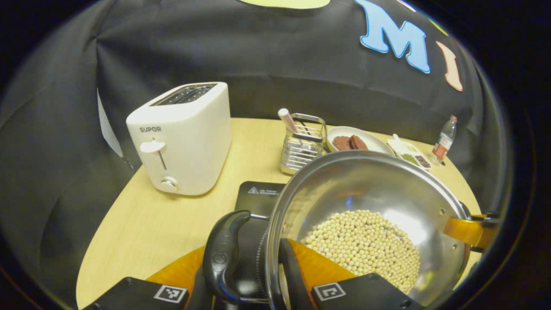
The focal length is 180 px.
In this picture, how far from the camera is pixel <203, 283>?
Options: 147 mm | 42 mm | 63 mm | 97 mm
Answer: 63 mm
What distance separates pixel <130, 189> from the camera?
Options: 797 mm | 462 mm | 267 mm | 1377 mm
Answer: 267 mm
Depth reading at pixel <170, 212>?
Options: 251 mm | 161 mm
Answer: 251 mm
